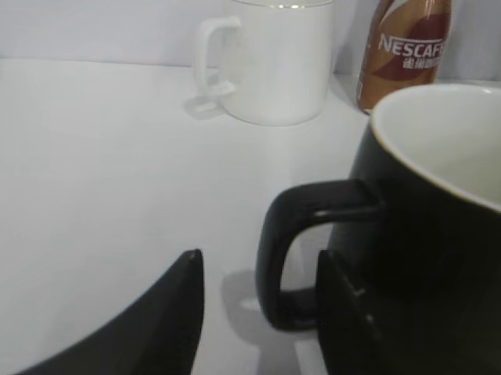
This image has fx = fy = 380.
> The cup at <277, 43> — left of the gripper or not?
nope
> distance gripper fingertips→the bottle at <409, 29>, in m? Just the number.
0.231
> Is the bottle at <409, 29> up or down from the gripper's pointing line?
up
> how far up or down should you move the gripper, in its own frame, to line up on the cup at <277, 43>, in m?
up by 0.062
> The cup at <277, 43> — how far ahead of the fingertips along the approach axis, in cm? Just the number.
17.7
